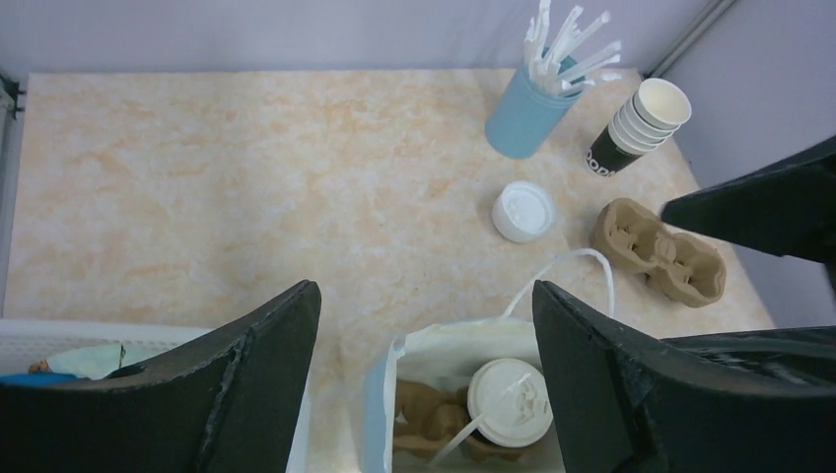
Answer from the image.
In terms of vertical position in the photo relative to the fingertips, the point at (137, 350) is further down.
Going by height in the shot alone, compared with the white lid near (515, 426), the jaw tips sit higher.
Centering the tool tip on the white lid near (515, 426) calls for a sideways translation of 0.09 m right.
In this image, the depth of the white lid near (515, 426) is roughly 0.43 m.
